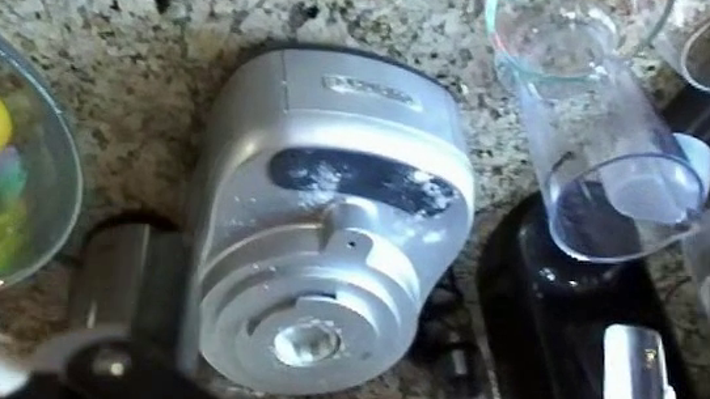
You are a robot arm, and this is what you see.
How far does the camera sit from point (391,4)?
73.0 cm
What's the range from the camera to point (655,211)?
67.0 cm
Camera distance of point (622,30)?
73.6 cm
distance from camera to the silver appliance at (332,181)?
67.0 cm
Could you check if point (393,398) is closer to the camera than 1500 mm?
yes
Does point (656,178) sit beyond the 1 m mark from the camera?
no
